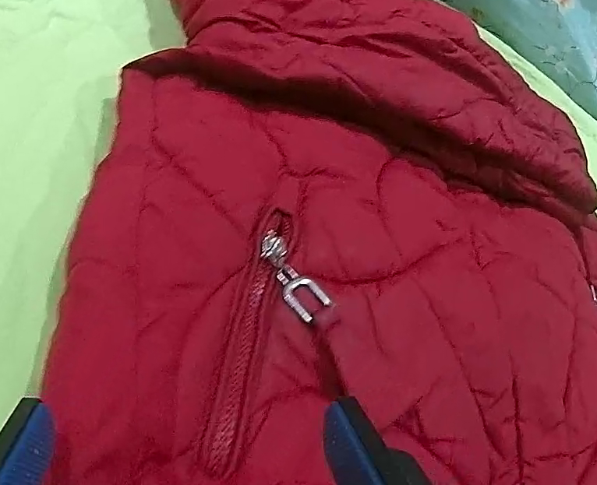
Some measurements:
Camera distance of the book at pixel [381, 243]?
The camera can't see the book from here.
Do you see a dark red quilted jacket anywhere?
Yes.
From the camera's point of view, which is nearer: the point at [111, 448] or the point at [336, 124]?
The point at [111, 448].
